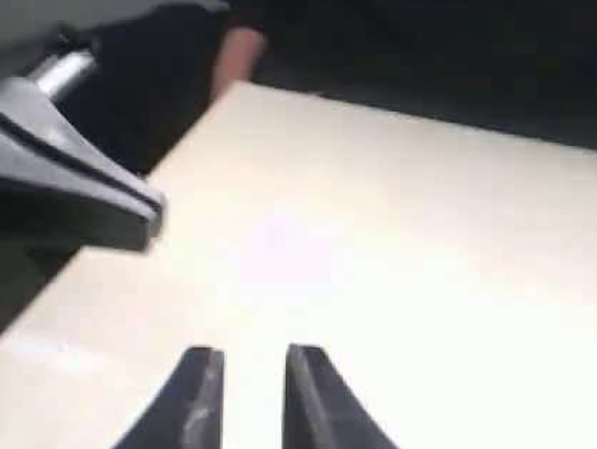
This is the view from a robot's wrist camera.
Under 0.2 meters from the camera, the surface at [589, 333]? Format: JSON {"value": false}
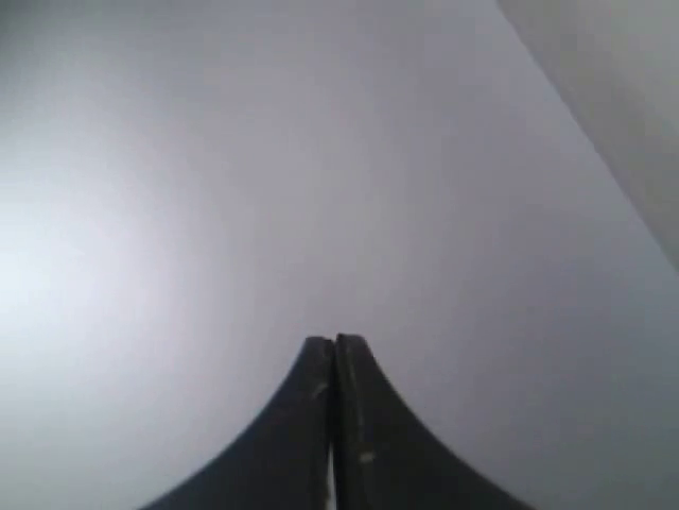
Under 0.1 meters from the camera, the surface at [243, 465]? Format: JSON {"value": true}
